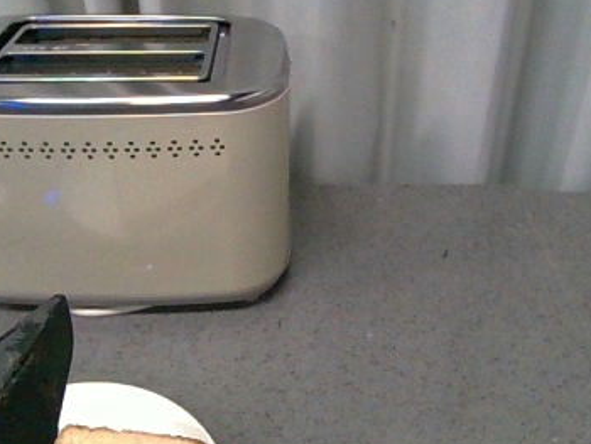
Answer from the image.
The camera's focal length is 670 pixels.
Next, the distance between point (564, 4) and point (257, 169).
A) 107.3 cm
B) 61.2 cm
C) 34.9 cm
-> C
For this image, determine the depth of point (564, 4).
A) 234.0 cm
B) 464.3 cm
C) 59.4 cm
D) 117.9 cm
-> C
distance point (566, 31) and point (200, 44)
A) 34.9 cm
B) 16.1 cm
C) 7.4 cm
-> A
How far from the camera would you say point (566, 31) is?
A) 124.6 cm
B) 60.7 cm
-> B
Say how far point (488, 75) is from point (590, 438).
A) 58.0 cm
B) 31.4 cm
-> B
i need the depth for point (553, 422)
A) 12.2 cm
B) 43.4 cm
C) 6.4 cm
D) 23.0 cm
-> B
